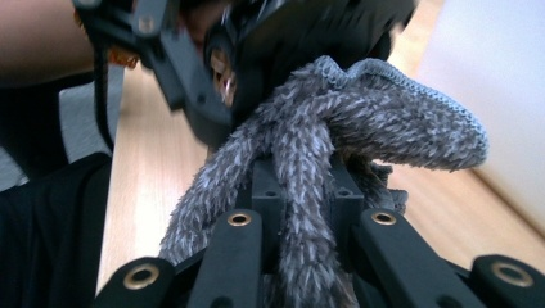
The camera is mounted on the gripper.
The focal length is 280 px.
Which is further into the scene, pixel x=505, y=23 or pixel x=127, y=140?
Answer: Pixel x=127, y=140
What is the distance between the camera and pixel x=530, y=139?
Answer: 19.1 cm
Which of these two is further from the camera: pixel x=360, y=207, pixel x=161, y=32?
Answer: Pixel x=161, y=32
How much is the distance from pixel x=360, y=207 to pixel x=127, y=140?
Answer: 24.6 cm
